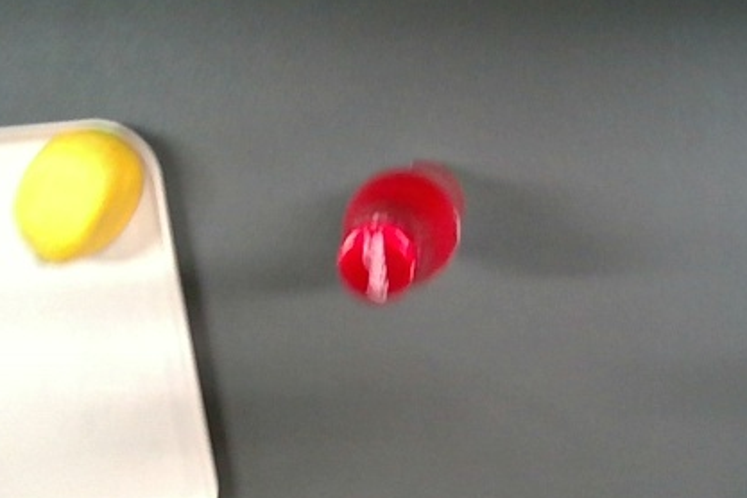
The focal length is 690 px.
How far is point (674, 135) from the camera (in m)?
0.390
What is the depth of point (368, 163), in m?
0.395
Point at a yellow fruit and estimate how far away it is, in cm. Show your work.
Pixel: (81, 187)
Edge pixels: (29, 243), (126, 145)
Apparent span = sqrt((126 - 29)^2 + (243 - 145)^2) = 138 px
True span: about 7.0 cm
Distance = focal length * true span / apparent span = 690 * 7.0 / 138 = 35.0 cm
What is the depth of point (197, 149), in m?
0.393
